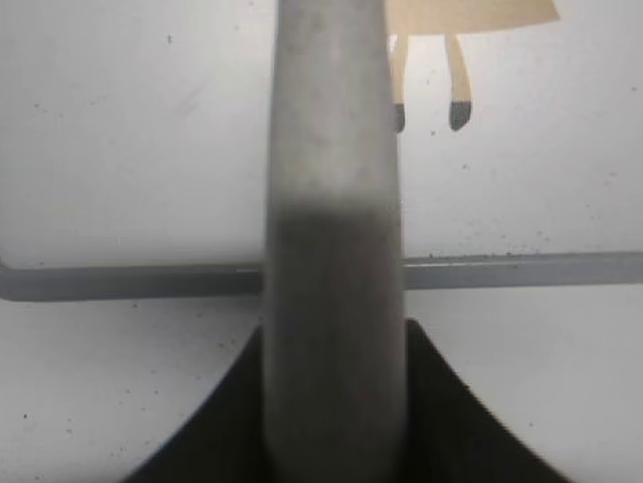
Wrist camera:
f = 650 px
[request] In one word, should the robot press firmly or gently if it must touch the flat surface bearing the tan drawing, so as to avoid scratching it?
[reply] Gently
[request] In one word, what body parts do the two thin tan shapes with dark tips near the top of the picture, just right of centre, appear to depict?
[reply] Legs
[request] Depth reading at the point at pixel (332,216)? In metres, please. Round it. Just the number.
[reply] 0.07
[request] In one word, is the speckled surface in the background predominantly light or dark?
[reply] Light
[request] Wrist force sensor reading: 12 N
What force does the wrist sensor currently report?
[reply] 12 N
